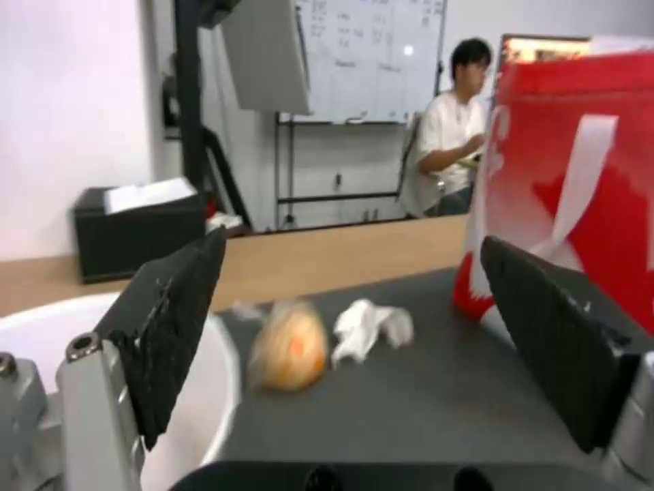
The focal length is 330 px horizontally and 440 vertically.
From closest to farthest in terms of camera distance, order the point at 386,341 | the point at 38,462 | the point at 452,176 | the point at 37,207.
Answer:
the point at 38,462
the point at 386,341
the point at 37,207
the point at 452,176

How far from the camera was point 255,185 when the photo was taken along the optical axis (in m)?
3.007

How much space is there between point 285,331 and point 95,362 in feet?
0.990

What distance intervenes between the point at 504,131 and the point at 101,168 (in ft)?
2.148

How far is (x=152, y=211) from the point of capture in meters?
0.538

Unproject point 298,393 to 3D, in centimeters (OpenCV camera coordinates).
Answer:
(-3.1, 12.2, 36.6)

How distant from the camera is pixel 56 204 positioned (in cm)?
58.7

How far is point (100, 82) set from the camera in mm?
571

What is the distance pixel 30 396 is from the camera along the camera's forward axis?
2.83 inches

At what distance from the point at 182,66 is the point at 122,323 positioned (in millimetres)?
756

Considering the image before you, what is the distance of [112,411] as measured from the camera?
2.47 inches

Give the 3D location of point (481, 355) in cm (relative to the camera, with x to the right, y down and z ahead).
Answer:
(20.4, 10.8, 43.6)

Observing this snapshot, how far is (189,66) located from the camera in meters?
0.723

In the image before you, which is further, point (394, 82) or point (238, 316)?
point (394, 82)

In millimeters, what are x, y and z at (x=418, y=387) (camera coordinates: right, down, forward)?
(107, 123, 384)

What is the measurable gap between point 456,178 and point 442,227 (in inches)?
58.11

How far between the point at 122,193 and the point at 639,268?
67.5cm

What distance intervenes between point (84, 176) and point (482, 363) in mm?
692

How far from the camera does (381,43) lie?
311.5cm

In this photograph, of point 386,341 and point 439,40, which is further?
point 439,40

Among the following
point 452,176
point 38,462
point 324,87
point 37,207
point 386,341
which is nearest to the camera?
point 38,462

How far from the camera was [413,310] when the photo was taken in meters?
0.525

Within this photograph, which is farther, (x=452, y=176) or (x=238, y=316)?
(x=452, y=176)
